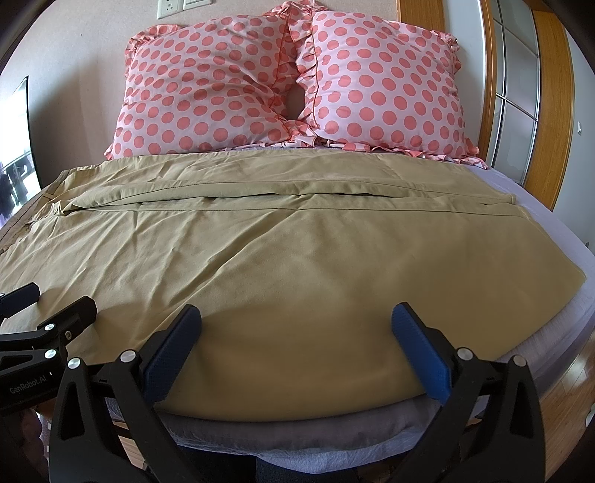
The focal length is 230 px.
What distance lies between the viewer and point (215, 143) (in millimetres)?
399

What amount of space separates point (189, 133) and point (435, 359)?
1.587 feet

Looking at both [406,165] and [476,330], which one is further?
[406,165]

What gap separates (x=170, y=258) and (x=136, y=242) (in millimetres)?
54

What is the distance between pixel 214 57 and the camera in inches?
14.25

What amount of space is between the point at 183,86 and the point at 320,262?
49.4 cm

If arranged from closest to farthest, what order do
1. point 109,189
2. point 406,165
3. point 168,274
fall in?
point 168,274 → point 109,189 → point 406,165

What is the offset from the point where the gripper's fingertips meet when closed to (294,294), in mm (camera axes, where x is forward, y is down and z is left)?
(0, -7, 3)

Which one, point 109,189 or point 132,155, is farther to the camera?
point 132,155

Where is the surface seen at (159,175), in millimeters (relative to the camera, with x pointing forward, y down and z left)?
(312, -109, 222)

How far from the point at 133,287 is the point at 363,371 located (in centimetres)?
15.3

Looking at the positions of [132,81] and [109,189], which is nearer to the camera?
[109,189]

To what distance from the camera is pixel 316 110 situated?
41.9 cm

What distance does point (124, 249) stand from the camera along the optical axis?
0.162 m

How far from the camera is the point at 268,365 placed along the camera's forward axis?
0.094 meters

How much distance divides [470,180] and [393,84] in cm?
23.2

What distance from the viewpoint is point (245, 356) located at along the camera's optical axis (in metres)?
0.097

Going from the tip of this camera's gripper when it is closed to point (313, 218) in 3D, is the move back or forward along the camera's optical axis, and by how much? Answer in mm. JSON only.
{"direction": "forward", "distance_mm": 65}

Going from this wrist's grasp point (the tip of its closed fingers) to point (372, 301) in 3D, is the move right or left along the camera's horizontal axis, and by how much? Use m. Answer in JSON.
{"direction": "right", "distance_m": 0.042}

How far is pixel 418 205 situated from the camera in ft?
0.715

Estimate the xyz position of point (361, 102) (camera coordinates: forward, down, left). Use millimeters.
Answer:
(365, -266, -122)

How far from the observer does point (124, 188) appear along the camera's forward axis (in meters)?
0.221

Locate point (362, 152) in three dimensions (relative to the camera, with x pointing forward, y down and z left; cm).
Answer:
(39.5, -16.8, -12.2)

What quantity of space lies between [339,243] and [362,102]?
34.4 centimetres

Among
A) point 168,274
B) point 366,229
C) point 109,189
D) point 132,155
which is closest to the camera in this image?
point 168,274

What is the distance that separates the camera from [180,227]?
18.9 centimetres

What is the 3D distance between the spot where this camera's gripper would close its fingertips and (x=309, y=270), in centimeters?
2.5
